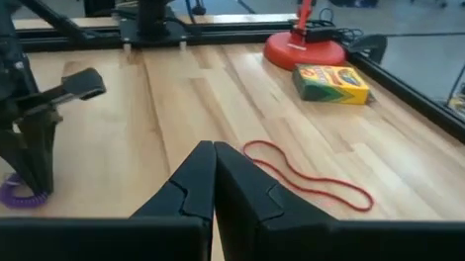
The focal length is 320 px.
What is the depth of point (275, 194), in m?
0.068
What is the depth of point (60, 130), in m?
0.402
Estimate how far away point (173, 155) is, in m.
0.374
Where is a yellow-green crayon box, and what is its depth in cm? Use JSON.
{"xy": [326, 83], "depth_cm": 48.0}
